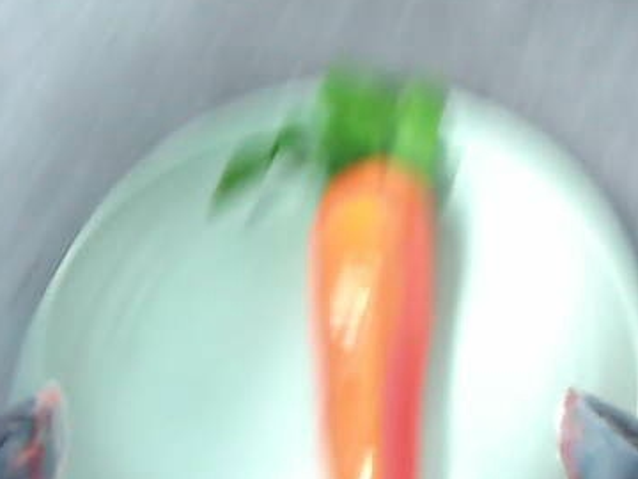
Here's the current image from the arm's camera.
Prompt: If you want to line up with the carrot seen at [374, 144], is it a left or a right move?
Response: right

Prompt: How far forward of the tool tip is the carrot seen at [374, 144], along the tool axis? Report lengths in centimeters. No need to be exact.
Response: 15 centimeters

